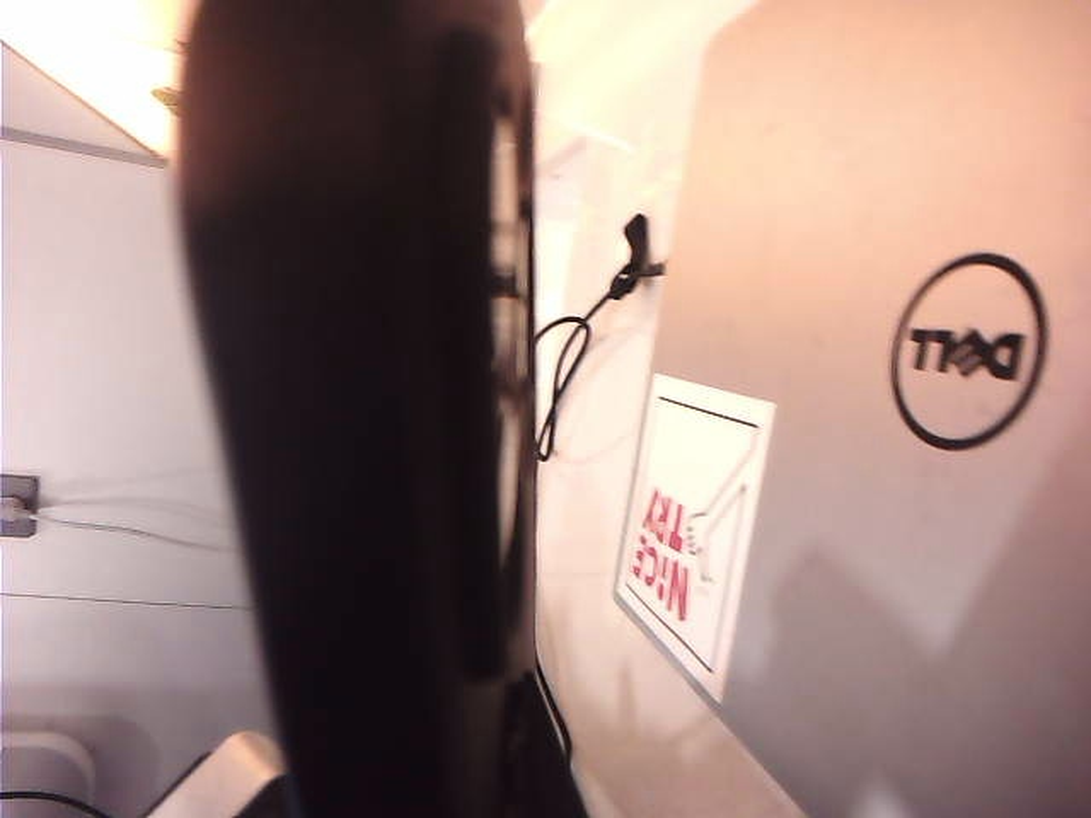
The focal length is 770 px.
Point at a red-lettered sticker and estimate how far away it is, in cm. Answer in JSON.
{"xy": [689, 530], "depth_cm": 26.1}
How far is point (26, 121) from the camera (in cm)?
98.0
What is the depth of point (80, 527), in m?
1.087
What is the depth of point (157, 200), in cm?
105.7
